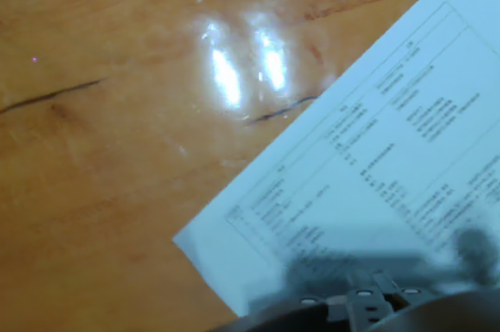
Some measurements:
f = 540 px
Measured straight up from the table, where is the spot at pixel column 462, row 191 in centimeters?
0.0
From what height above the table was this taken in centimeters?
37.8
